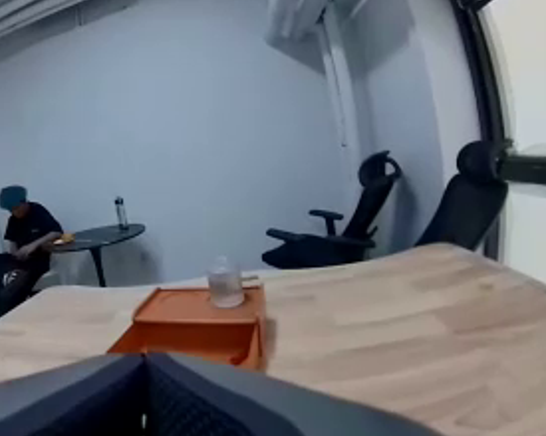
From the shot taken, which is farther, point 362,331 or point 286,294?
point 286,294

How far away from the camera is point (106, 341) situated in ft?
1.78

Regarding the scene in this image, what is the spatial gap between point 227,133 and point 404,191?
4.255 ft

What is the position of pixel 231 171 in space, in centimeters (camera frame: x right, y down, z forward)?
(-31.2, -36.5, 235.9)

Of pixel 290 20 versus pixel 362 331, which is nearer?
pixel 362 331

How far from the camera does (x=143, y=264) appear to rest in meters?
2.40

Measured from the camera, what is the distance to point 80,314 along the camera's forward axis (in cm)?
66.4

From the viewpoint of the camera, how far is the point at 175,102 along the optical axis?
221.5 centimetres

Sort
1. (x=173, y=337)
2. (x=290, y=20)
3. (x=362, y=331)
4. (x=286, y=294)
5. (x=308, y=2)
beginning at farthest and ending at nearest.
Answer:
(x=290, y=20) > (x=308, y=2) > (x=286, y=294) > (x=362, y=331) > (x=173, y=337)

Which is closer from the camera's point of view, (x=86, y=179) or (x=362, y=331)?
(x=362, y=331)

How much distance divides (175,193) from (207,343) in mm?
1972

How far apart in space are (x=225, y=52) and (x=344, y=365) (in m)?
2.35

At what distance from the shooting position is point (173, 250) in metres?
2.41

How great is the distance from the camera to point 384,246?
217.1cm

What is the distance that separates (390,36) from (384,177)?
0.78 metres

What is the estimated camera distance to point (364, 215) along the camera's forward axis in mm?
1623

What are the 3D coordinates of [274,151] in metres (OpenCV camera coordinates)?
(0.028, -0.509, 2.377)

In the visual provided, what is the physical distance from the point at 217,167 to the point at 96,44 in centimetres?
153.9

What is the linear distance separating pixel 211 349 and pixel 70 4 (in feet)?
9.14

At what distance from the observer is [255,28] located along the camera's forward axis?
221.6 centimetres

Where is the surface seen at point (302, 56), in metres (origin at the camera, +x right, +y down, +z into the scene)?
(0.300, -1.245, 2.299)

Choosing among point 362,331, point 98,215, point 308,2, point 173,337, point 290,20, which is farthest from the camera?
point 98,215

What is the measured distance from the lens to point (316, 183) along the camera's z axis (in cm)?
244.8
